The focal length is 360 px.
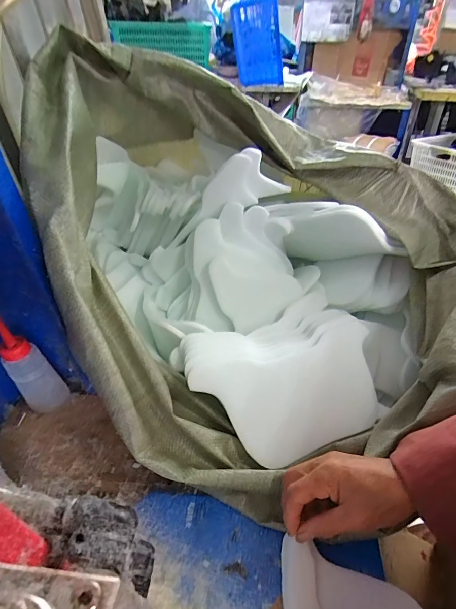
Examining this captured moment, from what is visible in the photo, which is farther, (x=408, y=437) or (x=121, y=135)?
(x=121, y=135)

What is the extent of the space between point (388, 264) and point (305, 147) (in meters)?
0.23

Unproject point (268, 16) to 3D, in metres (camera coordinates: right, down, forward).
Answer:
(0.239, -1.521, 2.250)

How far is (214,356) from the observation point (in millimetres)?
430

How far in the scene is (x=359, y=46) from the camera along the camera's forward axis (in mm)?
2321

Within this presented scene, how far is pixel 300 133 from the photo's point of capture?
62.2cm

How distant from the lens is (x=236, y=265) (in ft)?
1.74

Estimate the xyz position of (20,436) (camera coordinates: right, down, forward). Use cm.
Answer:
(-26.9, 17.6, 47.3)

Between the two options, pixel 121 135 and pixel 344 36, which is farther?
pixel 344 36

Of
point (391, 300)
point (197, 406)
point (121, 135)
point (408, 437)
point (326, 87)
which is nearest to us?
point (408, 437)

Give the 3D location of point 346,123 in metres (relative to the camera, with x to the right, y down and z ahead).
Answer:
(0.698, -1.013, 2.251)

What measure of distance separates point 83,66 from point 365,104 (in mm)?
2098

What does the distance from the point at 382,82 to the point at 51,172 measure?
263.4cm

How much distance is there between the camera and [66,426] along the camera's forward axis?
0.48 metres

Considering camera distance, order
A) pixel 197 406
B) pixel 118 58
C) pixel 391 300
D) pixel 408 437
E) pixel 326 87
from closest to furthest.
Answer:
pixel 408 437
pixel 197 406
pixel 118 58
pixel 391 300
pixel 326 87

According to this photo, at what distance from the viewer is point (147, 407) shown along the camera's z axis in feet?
1.33

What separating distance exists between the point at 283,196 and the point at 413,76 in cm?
227.1

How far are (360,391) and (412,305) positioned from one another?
0.574ft

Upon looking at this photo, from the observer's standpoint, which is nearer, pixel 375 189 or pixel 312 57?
pixel 375 189

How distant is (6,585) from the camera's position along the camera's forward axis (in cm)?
7.8

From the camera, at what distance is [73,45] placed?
51.2 centimetres

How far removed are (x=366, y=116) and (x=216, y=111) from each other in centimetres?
198.8

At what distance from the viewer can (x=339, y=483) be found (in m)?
0.30
